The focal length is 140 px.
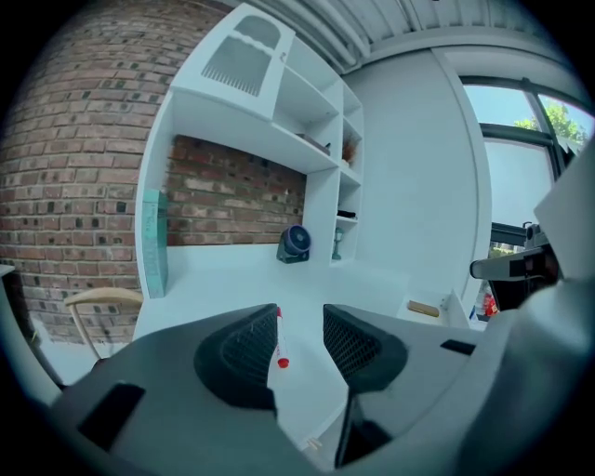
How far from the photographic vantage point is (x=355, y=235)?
2.798 ft

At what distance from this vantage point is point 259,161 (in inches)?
26.50

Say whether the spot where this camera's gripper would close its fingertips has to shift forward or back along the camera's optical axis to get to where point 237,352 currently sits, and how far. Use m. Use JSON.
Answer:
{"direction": "back", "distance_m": 0.052}

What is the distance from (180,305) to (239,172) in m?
0.594

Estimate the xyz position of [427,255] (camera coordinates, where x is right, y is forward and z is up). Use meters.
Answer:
(0.766, 0.665, -0.122)

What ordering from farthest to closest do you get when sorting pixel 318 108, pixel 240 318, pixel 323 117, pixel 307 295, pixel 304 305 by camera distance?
pixel 323 117 → pixel 318 108 → pixel 307 295 → pixel 304 305 → pixel 240 318

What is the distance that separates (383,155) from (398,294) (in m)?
0.875

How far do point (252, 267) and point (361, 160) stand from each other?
2.986ft

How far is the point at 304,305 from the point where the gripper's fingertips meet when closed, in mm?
258

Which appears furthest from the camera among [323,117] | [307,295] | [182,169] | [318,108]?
[323,117]

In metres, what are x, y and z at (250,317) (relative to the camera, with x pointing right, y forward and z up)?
(-0.030, 0.077, -0.051)

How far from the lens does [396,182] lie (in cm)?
76.9

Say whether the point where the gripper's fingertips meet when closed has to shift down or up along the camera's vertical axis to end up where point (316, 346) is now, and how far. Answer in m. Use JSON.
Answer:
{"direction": "down", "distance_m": 0.141}

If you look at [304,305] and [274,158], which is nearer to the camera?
[304,305]

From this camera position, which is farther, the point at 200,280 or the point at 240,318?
the point at 200,280

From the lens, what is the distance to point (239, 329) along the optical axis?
6.3cm

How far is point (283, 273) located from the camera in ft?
1.765

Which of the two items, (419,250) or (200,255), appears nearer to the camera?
(200,255)

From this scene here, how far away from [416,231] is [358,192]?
438mm

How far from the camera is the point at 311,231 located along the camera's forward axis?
30.16 inches

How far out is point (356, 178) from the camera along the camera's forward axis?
768mm

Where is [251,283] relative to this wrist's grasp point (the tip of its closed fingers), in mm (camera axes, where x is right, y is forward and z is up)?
(-161, 312, -101)

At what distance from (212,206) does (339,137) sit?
70.6cm

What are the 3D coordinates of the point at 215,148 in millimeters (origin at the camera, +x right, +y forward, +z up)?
(-374, 510, 387)

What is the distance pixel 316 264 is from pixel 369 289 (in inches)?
11.99

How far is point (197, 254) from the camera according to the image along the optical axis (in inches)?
18.58

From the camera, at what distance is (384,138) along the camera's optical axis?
30.92 inches
